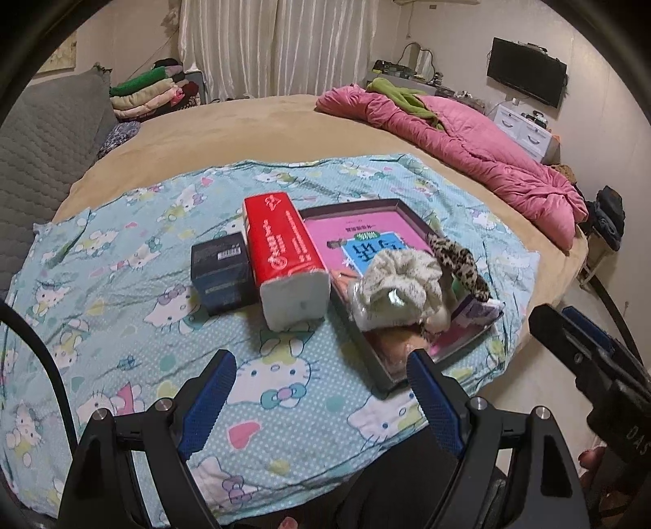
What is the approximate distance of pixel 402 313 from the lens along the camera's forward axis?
0.253 m

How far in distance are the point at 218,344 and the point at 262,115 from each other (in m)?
1.107

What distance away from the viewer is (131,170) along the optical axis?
0.558m

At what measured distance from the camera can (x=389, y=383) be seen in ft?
0.763

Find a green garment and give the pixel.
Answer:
[399,95]

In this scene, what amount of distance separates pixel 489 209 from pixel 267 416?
0.701 metres

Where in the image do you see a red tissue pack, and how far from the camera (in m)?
(281, 243), 0.269 m

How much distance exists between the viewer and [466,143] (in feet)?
2.350

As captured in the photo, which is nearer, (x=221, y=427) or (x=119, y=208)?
(x=221, y=427)

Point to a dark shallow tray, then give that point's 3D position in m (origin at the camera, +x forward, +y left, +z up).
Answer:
[388, 383], at (0.236, -0.067, -0.101)

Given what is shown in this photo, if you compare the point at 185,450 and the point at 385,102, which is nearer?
the point at 185,450

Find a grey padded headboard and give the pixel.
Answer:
[44,142]

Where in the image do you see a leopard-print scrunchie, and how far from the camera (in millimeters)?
(459, 265), 256 millimeters

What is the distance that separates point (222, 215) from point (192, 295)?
188mm

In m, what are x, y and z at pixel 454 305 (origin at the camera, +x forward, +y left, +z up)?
(0.284, -0.166, -0.026)

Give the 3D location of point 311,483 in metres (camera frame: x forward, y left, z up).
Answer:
(0.192, 0.012, -0.198)

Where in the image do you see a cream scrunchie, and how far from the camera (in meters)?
(401,280), 0.227 meters

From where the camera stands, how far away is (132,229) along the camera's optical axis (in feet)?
1.287

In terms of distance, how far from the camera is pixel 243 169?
1.809 feet

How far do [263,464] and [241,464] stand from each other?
2.3 centimetres

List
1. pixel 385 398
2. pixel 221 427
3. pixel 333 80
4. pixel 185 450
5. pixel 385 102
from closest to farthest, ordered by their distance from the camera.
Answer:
pixel 185 450, pixel 221 427, pixel 385 398, pixel 385 102, pixel 333 80

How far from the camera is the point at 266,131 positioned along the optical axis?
2.517 ft

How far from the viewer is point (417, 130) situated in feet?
2.535
